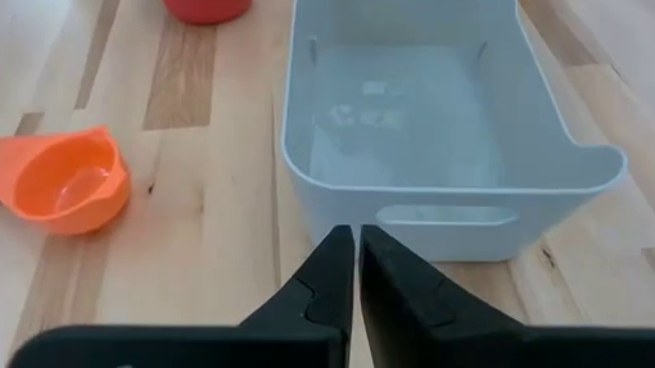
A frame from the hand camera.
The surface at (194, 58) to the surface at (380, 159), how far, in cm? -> About 17.4 cm apart.
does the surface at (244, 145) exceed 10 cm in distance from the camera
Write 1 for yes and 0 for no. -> 1
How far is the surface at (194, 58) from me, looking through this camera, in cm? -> Roughly 32.5 cm.
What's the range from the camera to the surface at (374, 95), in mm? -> Estimated at 297 mm.
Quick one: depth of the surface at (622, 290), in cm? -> 22.0 cm.
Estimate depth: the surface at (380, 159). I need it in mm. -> It's roughly 265 mm from the lens.
